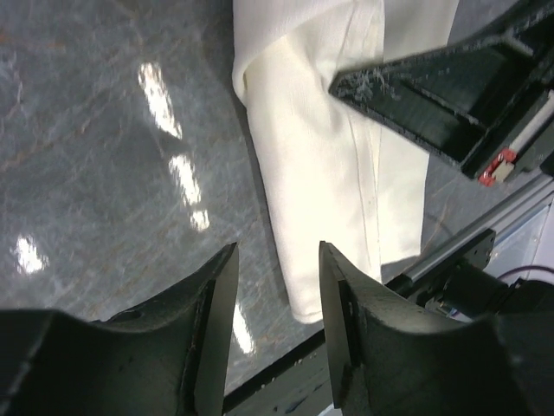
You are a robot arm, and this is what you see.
(1) Is it the surface at (403, 250) or the surface at (357, 235) that's closer to the camera?
Solution: Comparing how far the surface at (403, 250) and the surface at (357, 235) are from the camera, the nearer is the surface at (357, 235).
(2) Compute the norm of the vector from the surface at (9, 151) to the surface at (32, 145).
Solution: The 3D distance between the surface at (9, 151) and the surface at (32, 145) comes to 0.009 meters.
(3) What distance separates the surface at (32, 145) from the camera?
Solution: The range from the camera to the surface at (32, 145) is 0.154 meters.
(4) The surface at (357, 235) is how far from the surface at (351, 223)?
Solution: From the surface at (351, 223) to the surface at (357, 235) it is 0.016 meters.
(5) Depth to the surface at (351, 223), please.
Solution: Measured from the camera, the surface at (351, 223) is 0.265 meters away.
(6) So how far away from us is the surface at (204, 352) in this picture?
Solution: The camera is separated from the surface at (204, 352) by 0.090 meters.
(7) What is the depth value of the surface at (277, 385)?
Solution: Measured from the camera, the surface at (277, 385) is 0.336 meters away.
